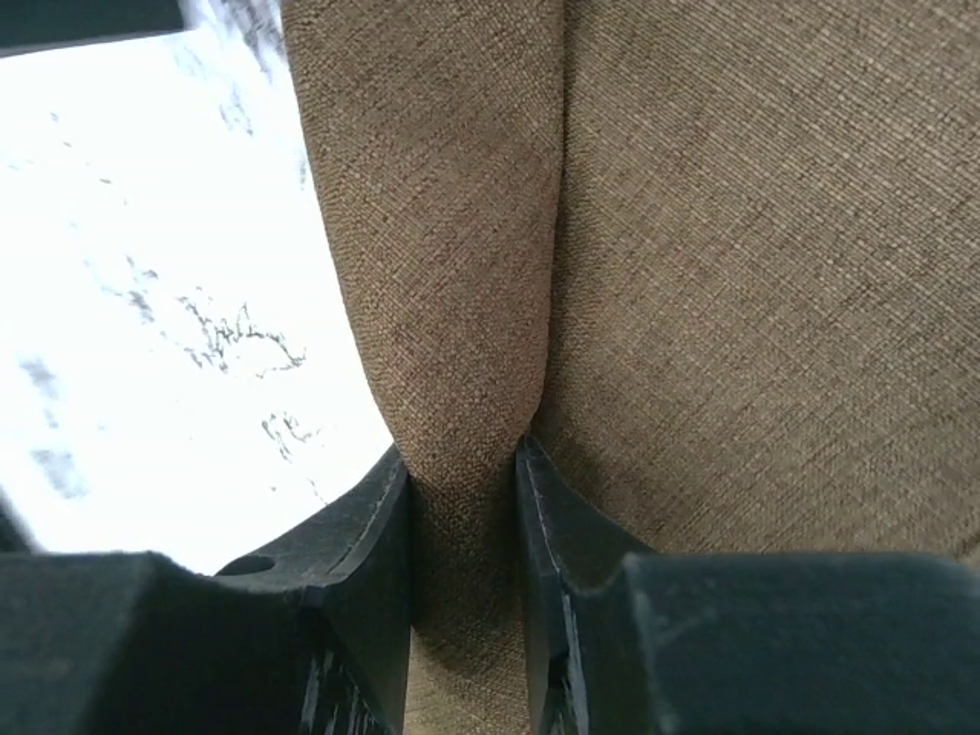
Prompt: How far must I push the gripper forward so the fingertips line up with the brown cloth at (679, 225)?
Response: 0.7in

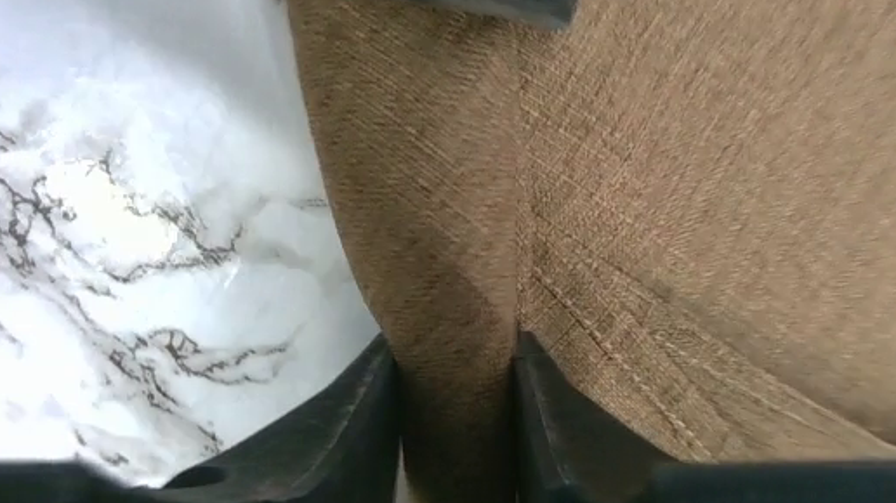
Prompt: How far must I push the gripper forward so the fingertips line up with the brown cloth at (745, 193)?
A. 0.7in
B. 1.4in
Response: B. 1.4in

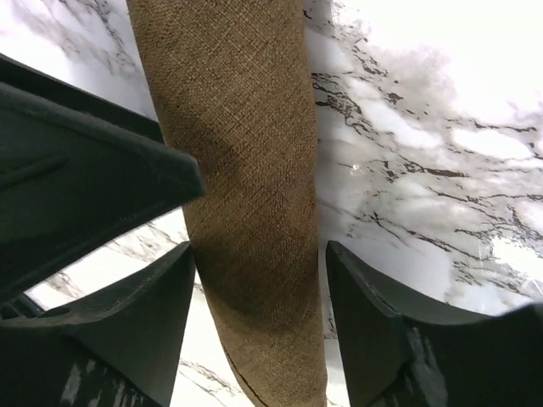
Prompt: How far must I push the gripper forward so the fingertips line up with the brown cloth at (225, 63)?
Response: 0.7in

